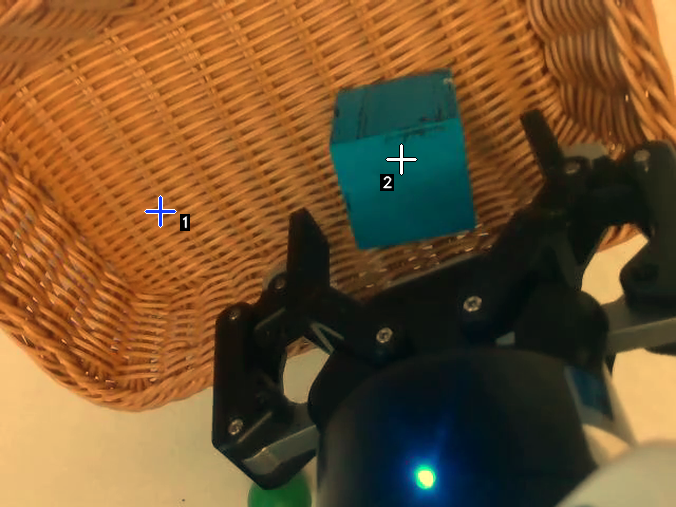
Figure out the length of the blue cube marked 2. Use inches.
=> About 2.8 inches.
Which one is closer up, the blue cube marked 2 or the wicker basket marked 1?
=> The blue cube.
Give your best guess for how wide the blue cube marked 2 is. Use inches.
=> About 1.9 inches.
